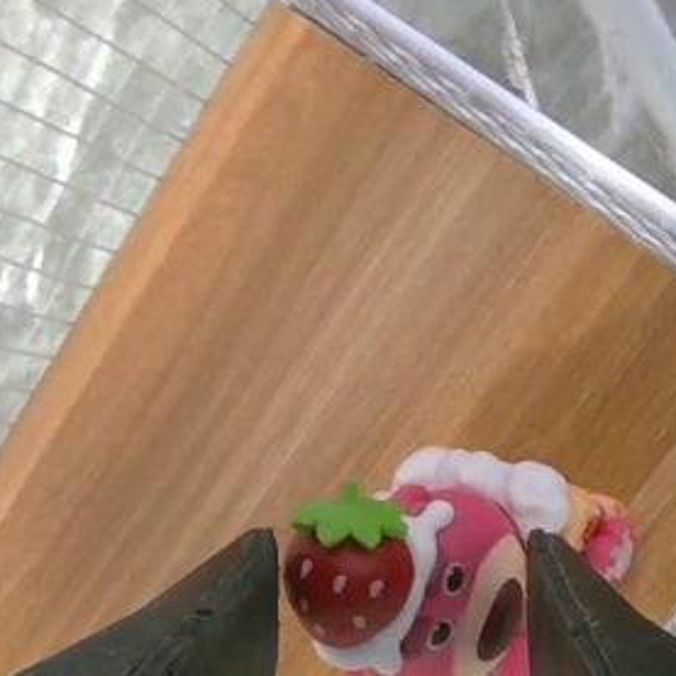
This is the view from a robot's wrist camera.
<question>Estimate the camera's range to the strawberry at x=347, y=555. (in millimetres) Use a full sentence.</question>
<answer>The z-distance from the camera to the strawberry at x=347, y=555 is 145 millimetres.</answer>
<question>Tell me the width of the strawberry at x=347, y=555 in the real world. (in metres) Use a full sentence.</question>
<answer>Measured across, the strawberry at x=347, y=555 comes to 0.020 metres.</answer>
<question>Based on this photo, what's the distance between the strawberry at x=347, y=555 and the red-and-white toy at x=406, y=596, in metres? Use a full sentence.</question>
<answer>The real-world distance between the strawberry at x=347, y=555 and the red-and-white toy at x=406, y=596 is approximately 0.012 metres.</answer>
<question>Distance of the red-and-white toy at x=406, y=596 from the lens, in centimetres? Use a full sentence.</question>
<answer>In camera coordinates, the red-and-white toy at x=406, y=596 has a depth of 14.9 centimetres.</answer>
